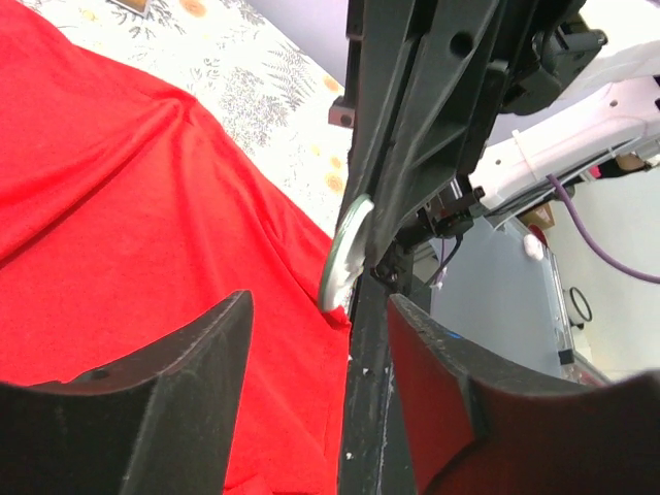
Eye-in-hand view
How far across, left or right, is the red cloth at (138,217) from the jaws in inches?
6.5 to the left

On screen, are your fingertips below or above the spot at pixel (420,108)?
below

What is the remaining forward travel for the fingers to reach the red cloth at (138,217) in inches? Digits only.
6.8

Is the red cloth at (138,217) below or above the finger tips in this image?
above

